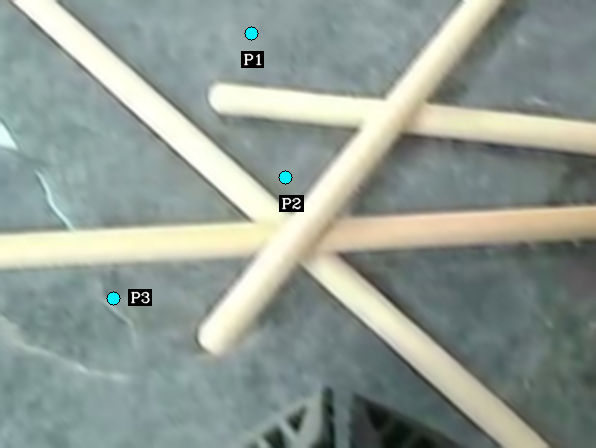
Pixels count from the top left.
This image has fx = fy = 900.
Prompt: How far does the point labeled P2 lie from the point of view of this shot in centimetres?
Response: 16.6

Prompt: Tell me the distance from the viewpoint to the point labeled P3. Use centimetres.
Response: 16.3

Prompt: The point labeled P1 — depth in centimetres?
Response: 17.6

